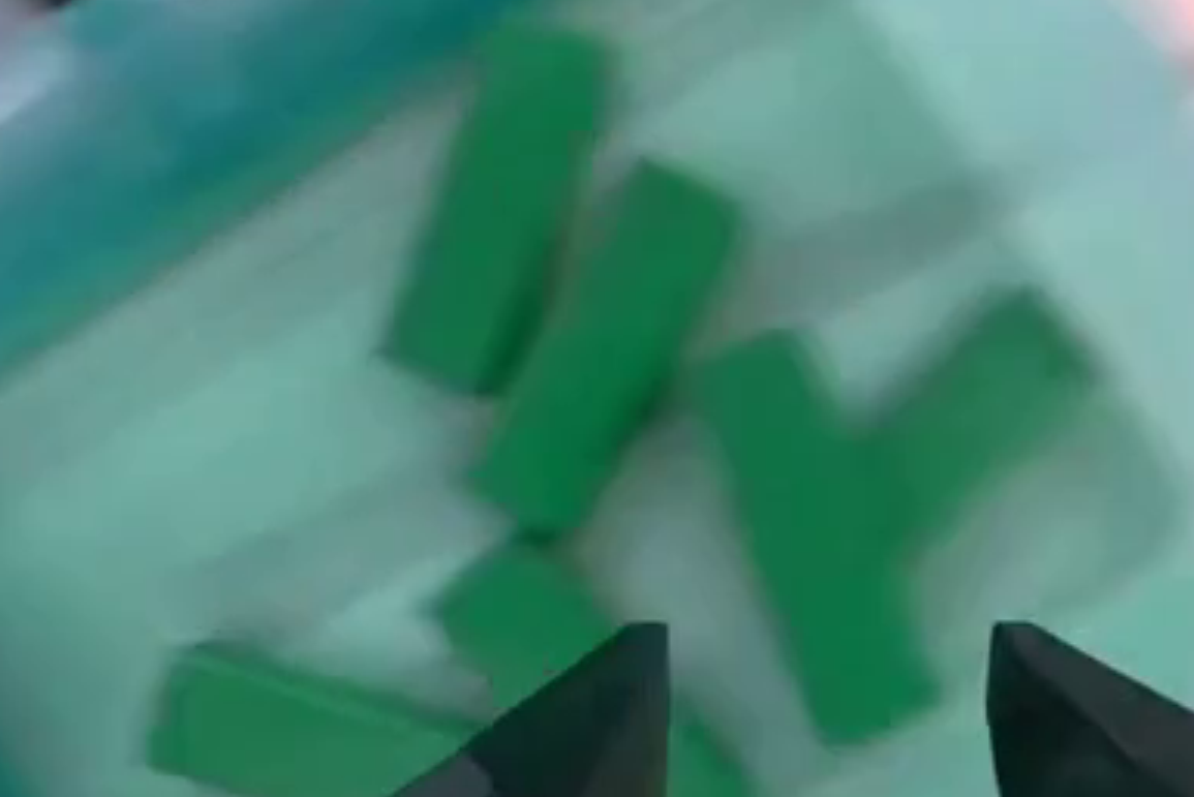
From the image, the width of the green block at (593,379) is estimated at 0.9in.
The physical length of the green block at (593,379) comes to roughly 2.9in.
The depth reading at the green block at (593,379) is 7.5in.
